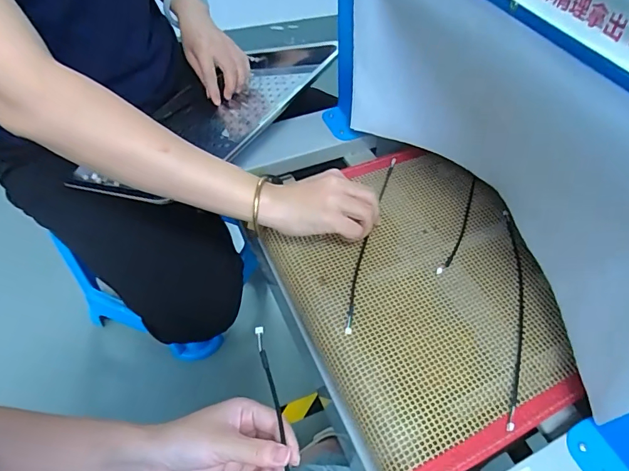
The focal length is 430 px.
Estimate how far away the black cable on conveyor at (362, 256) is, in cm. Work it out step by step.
Endpoints: (391, 160), (345, 334)
Physical span ≈ 22.1 cm
Span in the image = √((391 - 345)² + (334 - 160)²) = 180 px
Distance from the camera = focal length · physical span / span in the image = 430 · 22.1 / 180 = 52.8 cm
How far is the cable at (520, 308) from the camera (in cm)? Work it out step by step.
Endpoints: (509, 211), (512, 432)
Physical span ≈ 24.4 cm
Span in the image = √((512 - 509)² + (432 - 211)²) = 221 px
Distance from the camera = focal length · physical span / span in the image = 430 · 24.4 / 221 = 47.5 cm
